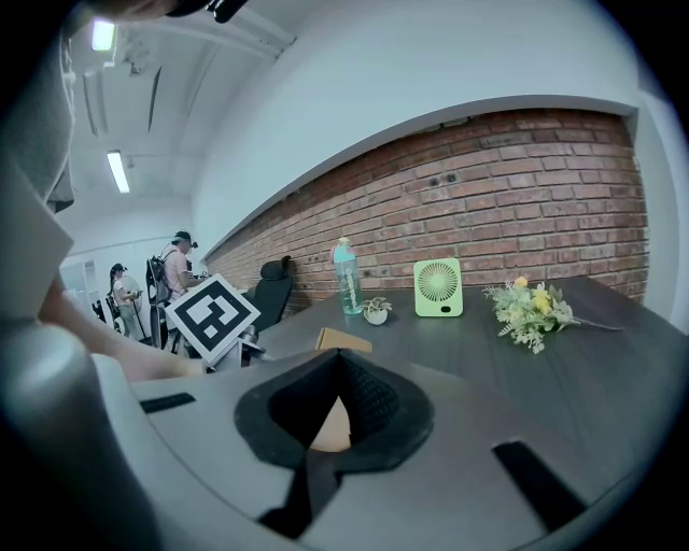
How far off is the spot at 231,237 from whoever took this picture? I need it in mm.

About 1810 millimeters

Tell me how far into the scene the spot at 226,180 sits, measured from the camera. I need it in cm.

About 139.6 centimeters

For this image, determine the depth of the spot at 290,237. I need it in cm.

About 113.6 centimeters

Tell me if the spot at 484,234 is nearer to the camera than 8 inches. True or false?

False

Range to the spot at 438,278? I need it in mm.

About 426 millimeters

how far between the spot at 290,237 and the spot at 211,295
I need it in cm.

About 107.8 centimeters

